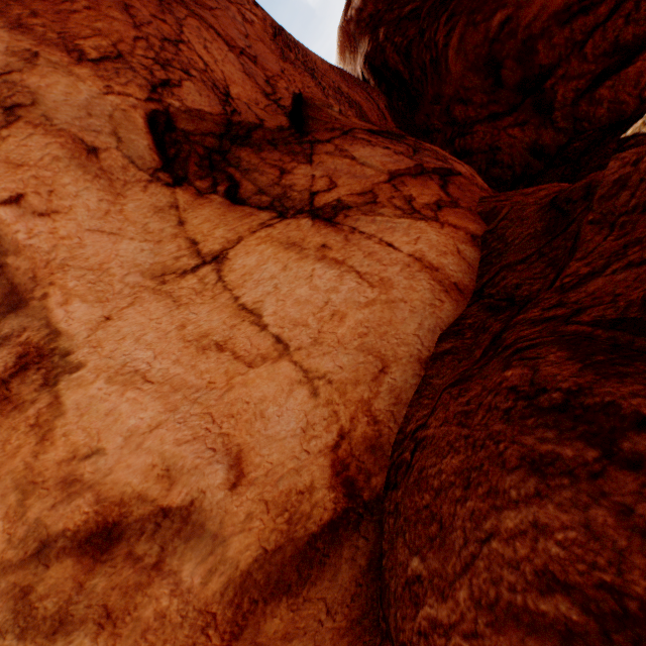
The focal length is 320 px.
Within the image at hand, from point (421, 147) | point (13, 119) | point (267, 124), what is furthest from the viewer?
point (421, 147)

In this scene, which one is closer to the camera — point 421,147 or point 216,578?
point 216,578

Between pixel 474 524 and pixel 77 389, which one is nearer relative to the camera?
pixel 474 524

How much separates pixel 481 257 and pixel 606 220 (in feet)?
6.75

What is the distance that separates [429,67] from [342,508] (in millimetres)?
15115

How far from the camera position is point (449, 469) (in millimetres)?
2262

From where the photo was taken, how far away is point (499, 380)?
2137 mm

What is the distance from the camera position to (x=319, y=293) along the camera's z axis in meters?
3.91

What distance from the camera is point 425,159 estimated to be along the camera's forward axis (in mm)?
6219

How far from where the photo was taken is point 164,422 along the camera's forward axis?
10.3 ft

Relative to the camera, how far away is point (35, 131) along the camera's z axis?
4.11 m

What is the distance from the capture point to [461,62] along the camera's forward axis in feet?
37.4

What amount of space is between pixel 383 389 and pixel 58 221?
437 centimetres

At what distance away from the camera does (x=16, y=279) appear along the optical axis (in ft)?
11.9

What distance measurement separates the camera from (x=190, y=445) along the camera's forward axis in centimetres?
312

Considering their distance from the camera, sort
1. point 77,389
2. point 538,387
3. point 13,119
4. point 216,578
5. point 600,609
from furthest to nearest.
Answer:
1. point 13,119
2. point 77,389
3. point 216,578
4. point 538,387
5. point 600,609

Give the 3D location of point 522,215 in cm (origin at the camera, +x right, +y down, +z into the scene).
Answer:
(263, -142, 426)

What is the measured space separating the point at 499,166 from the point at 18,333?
15.4 metres

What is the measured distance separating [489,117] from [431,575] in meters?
14.3

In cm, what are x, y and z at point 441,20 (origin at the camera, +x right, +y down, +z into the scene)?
(420, -1070, 1143)

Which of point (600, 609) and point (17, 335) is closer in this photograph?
point (600, 609)

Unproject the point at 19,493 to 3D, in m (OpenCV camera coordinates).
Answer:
(-2.76, 1.55, 2.94)

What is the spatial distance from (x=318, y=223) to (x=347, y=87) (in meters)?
8.10
